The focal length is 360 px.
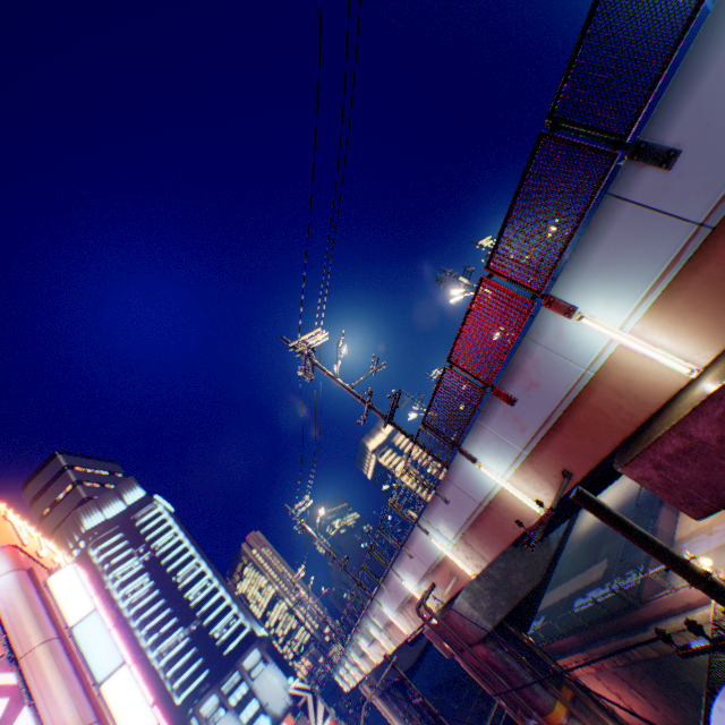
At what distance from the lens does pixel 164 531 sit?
70.6m

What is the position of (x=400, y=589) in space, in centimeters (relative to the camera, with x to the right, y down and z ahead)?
(183, 1095, 1747)

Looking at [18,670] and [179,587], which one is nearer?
[18,670]

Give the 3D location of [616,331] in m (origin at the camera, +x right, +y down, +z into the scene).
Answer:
(4.32, -0.53, 6.16)

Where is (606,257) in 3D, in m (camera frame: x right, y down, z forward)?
(3.91, -1.68, 5.81)

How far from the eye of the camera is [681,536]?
21.8 metres

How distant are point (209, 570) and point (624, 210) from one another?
80.6 metres

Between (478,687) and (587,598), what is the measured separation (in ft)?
56.8

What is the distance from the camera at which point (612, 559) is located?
1097 inches

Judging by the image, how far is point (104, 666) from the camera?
60.9 feet

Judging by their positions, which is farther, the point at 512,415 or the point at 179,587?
the point at 179,587

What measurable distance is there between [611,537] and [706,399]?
33.3 m

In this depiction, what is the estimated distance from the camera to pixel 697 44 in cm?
426

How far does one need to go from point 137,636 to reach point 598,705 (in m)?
72.4

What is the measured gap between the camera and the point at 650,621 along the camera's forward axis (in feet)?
62.8

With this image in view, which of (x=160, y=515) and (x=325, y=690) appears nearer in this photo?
(x=325, y=690)

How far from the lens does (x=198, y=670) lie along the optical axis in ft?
187

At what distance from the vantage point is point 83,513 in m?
71.0

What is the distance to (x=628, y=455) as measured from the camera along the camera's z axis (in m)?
6.40

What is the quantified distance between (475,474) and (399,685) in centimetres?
3010

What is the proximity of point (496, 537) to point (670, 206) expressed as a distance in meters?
9.46

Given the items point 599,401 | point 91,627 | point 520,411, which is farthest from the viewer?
point 91,627

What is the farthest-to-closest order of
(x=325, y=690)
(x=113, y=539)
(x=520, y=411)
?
(x=113, y=539) > (x=325, y=690) > (x=520, y=411)
